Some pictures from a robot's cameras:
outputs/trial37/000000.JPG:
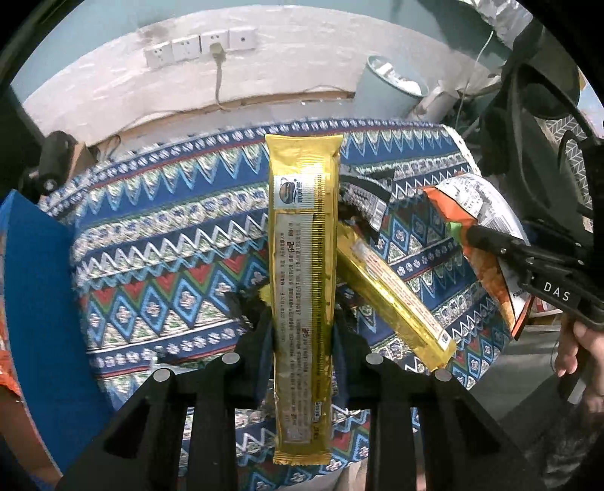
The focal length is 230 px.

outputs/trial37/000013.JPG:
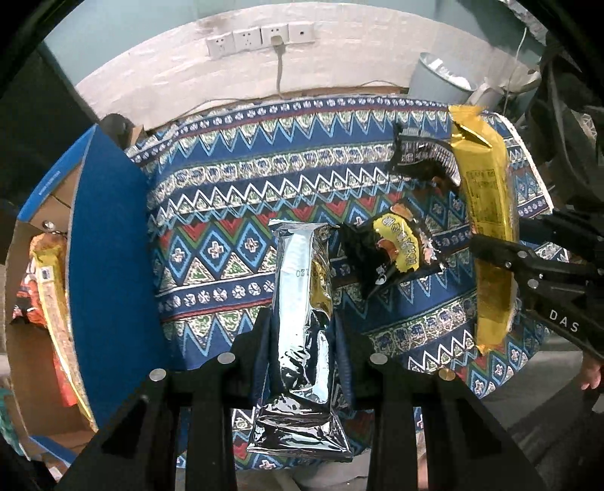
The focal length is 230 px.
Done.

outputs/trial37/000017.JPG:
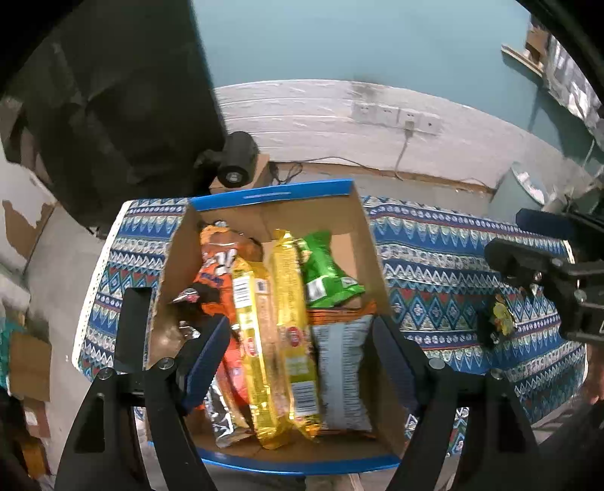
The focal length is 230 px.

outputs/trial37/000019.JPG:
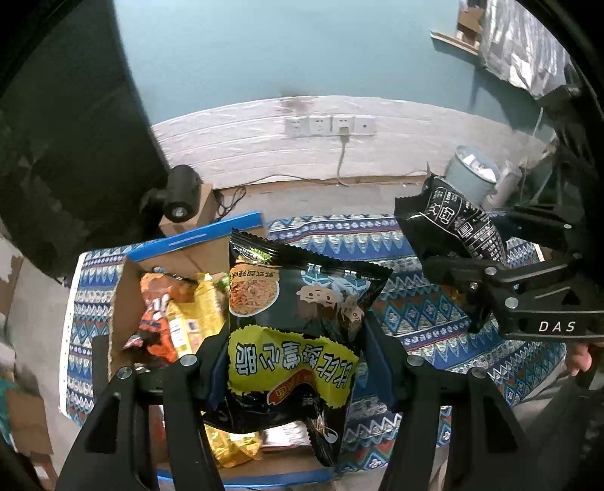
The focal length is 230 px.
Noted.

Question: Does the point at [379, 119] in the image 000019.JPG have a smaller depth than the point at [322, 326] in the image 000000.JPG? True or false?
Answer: false

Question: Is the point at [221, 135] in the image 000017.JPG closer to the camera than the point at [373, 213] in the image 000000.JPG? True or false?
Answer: false

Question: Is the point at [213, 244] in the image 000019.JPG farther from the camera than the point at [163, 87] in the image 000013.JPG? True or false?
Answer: false

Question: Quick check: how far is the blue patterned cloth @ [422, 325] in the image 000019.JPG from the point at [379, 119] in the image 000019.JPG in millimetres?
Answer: 763 mm

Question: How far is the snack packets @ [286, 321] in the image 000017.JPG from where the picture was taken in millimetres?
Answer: 222 mm

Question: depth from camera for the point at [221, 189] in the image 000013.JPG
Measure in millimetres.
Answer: 221 mm

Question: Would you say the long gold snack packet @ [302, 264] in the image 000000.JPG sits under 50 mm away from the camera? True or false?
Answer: false

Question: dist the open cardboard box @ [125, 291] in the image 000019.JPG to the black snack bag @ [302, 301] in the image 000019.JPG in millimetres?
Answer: 301 mm

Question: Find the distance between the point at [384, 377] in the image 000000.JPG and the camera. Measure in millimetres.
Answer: 66 mm

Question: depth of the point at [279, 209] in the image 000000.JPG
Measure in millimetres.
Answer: 102 mm

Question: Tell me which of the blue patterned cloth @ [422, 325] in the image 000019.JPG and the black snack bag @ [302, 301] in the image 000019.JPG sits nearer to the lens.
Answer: the black snack bag

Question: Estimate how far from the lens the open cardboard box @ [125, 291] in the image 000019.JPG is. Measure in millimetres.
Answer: 258 mm

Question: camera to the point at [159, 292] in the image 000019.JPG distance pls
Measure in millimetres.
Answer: 282 mm

